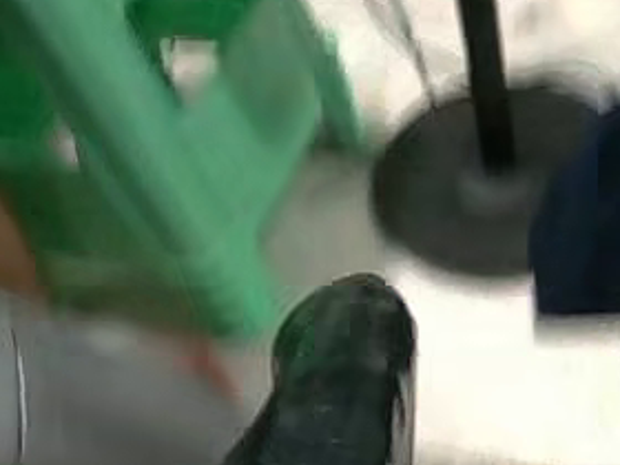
- Need depth of pixel (x=27, y=415) from the camera.
A: 0.605 metres
B: 0.103 metres
C: 0.186 metres
D: 0.336 metres
- D
- Camera distance of pixel (x=69, y=244)?
A: 0.949 metres
B: 0.309 metres
C: 0.542 metres
- A
- How far from the camera would you say pixel (x=158, y=136) is?
A: 0.812 metres
B: 0.411 metres
C: 0.578 metres
- A
- Can you tell if pixel (x=69, y=450) is closer to the camera than pixel (x=459, y=306)?
A: Yes
B: No
- A
- Would you say pixel (x=85, y=167) lies more than 0.5 metres from where the camera is?
A: No
B: Yes
- B
- What's the camera's distance to pixel (x=215, y=16)?
A: 3.663 metres
B: 0.479 metres
C: 1.859 metres
D: 0.943 metres
- D
- Report the point-to-point distance between pixel (x=85, y=167) and pixel (x=69, y=244).
A: 0.087 metres
B: 0.055 metres
C: 0.034 metres
D: 0.140 metres
- D
